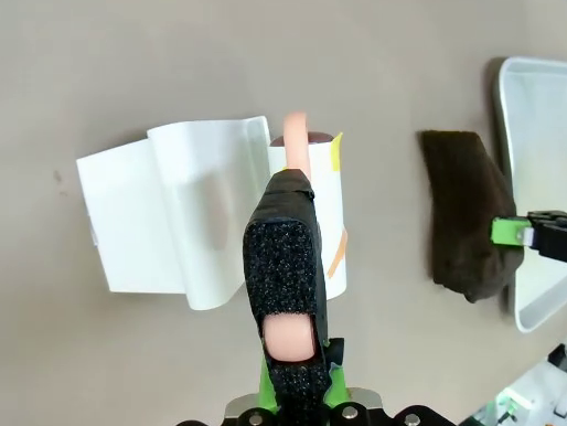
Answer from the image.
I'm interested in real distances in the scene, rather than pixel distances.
The Euclidean distance from pixel (392, 87) to pixel (175, 35) measures 204mm.
The Euclidean distance from pixel (527, 196) to pixel (65, 234) measures 531mm.
The Euclidean distance from pixel (395, 181) to pixel (212, 174) measures 211mm.
The camera is separated from pixel (65, 234) by 265mm.
The range from the camera to pixel (150, 285) is 256mm.
Pixel (527, 196) has a depth from the camera of 470mm.
When pixel (175, 35) and pixel (392, 87) are compared by distance to the camera, the closer is pixel (175, 35).
The depth of pixel (395, 181) exceeds that of pixel (212, 174) by 149mm.
